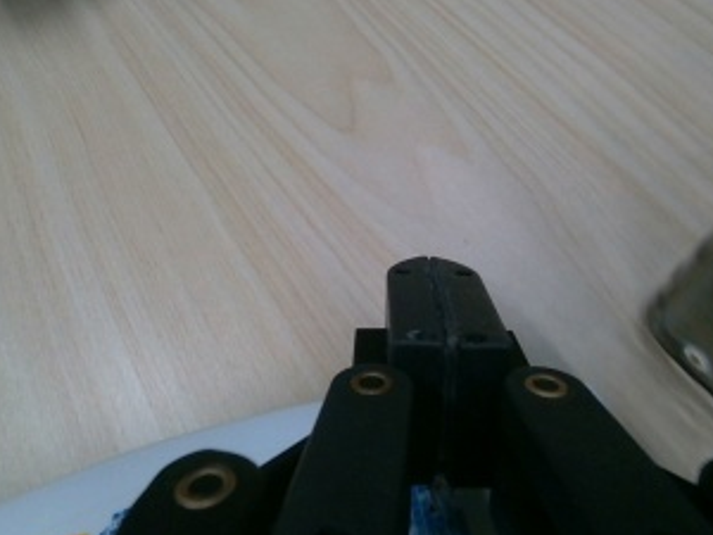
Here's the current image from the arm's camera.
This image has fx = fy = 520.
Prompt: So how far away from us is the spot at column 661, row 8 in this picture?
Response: about 0.169 metres

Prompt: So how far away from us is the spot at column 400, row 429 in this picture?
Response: about 0.062 metres

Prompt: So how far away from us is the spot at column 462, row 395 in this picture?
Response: about 0.075 metres

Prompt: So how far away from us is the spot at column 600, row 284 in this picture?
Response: about 0.132 metres

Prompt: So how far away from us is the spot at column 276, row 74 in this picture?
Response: about 0.178 metres

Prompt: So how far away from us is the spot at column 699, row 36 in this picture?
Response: about 0.162 metres

